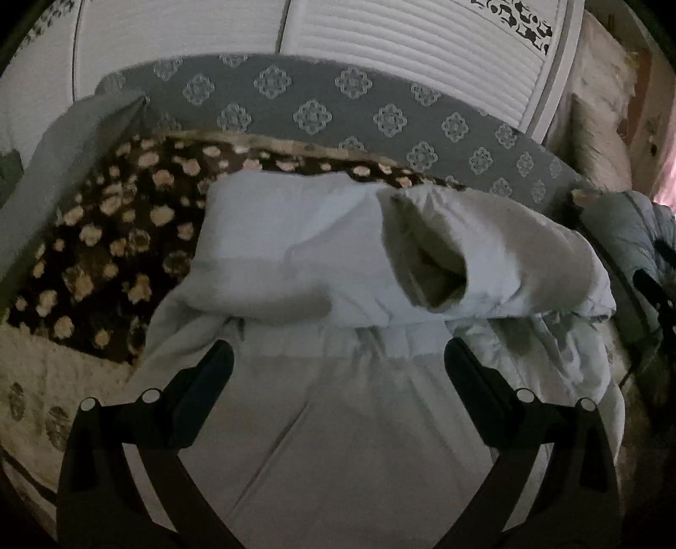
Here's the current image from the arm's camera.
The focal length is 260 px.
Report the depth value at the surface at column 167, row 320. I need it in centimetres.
About 17.8 centimetres
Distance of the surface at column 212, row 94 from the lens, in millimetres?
About 438 millimetres
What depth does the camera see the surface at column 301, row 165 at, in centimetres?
About 47.0 centimetres
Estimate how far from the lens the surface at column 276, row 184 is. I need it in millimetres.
About 253 millimetres
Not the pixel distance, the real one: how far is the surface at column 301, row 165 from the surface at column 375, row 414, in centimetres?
About 44.2 centimetres
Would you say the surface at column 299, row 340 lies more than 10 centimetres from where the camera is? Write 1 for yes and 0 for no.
1
